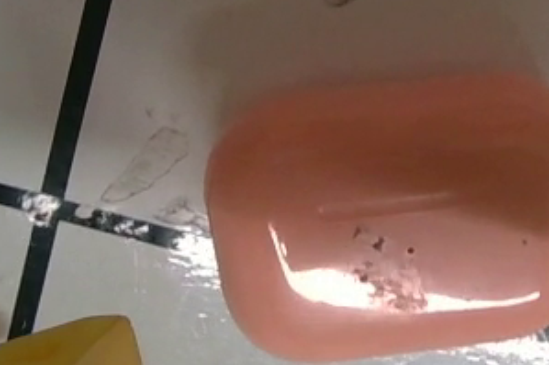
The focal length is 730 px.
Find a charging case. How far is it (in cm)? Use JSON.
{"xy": [399, 215], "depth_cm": 11.0}
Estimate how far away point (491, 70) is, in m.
0.122
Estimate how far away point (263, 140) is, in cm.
10.8
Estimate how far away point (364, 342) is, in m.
0.113
